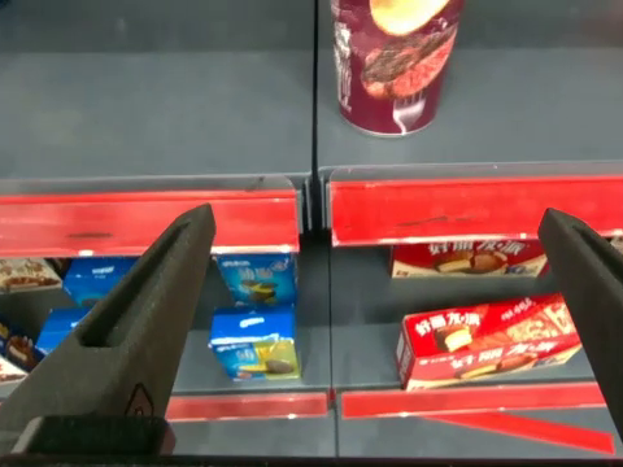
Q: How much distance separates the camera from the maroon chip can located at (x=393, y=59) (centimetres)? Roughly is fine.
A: Approximately 23 centimetres.
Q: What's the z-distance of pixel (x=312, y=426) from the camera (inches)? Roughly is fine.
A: Approximately 31 inches.
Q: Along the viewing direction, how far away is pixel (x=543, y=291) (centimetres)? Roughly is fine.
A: Approximately 62 centimetres.
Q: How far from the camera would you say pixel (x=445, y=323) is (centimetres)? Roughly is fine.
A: Approximately 51 centimetres.
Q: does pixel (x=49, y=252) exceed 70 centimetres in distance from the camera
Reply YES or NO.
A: NO.
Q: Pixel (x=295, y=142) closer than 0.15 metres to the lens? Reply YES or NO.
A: NO.
